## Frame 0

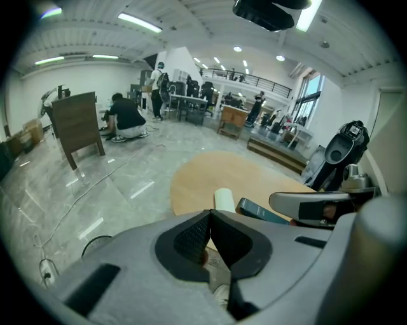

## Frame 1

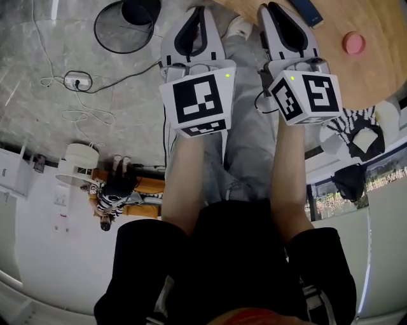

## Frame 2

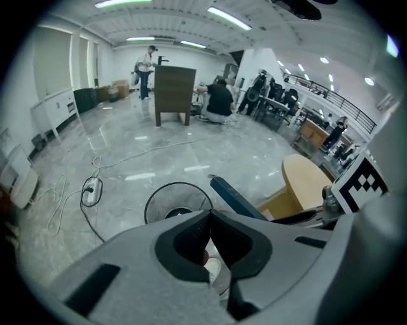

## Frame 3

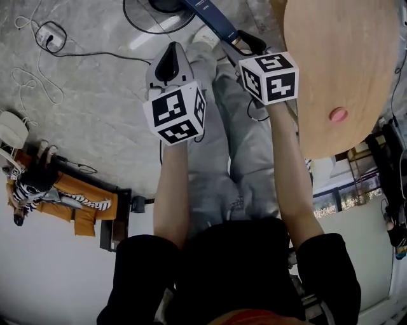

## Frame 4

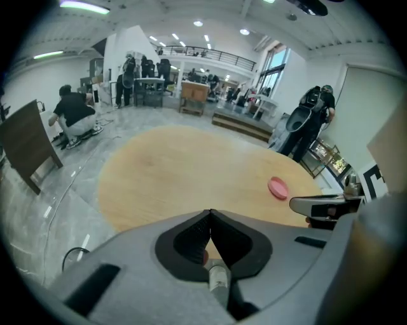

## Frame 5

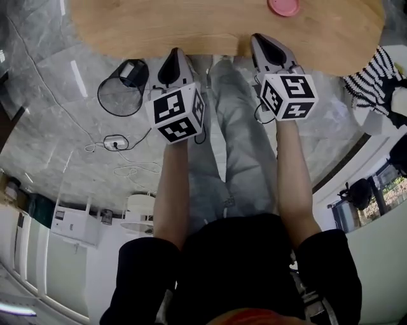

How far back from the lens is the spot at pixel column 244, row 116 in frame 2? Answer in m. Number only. 2.58
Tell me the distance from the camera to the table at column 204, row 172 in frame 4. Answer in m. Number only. 0.26
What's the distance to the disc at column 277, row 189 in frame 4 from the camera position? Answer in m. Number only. 0.27
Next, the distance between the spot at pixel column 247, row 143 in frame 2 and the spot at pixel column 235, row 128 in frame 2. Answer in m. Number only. 0.48
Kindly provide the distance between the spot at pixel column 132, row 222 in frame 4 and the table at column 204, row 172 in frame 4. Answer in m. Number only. 0.20
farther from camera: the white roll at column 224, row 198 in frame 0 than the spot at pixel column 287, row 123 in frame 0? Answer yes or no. No.
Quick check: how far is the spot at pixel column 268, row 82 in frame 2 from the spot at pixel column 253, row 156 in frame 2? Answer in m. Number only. 4.88
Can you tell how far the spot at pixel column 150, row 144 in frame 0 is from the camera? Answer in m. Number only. 1.28
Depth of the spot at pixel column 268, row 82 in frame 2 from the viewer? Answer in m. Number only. 3.30
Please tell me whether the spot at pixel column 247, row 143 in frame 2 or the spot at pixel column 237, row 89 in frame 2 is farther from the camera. spot at pixel column 237, row 89 in frame 2
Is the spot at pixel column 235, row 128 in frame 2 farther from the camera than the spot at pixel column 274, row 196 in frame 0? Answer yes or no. Yes.
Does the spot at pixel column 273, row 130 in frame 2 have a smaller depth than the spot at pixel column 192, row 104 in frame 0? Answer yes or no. Yes.
